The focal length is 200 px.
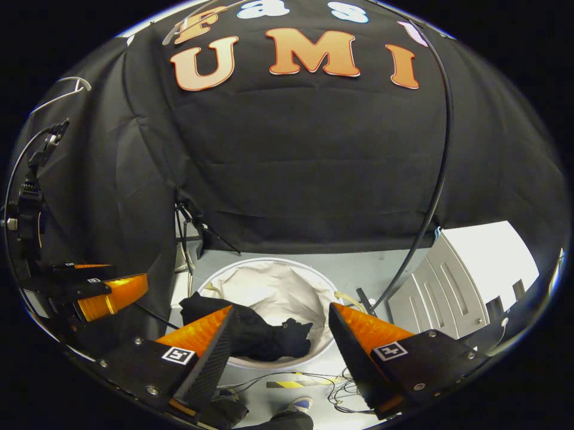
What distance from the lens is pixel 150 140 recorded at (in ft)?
2.243

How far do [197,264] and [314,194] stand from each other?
938 millimetres

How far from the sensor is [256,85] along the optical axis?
1.977 ft

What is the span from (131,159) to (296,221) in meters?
0.983

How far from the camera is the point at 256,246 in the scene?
1222mm

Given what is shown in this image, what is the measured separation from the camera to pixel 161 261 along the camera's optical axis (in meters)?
1.033

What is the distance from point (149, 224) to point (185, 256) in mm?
337

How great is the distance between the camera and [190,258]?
1.156 m

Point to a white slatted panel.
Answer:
(433, 298)

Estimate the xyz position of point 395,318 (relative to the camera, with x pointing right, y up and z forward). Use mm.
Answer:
(563, -588, 724)

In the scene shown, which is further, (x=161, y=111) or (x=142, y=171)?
(x=142, y=171)

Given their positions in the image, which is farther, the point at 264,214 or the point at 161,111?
the point at 264,214

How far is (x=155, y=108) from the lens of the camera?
2.000ft

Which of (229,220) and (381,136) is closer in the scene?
(381,136)

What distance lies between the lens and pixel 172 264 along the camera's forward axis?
110.3 centimetres

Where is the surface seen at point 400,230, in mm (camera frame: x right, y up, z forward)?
(737, -111, 1083)

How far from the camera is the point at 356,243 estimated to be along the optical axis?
1169 millimetres

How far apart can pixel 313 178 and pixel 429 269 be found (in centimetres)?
66.4
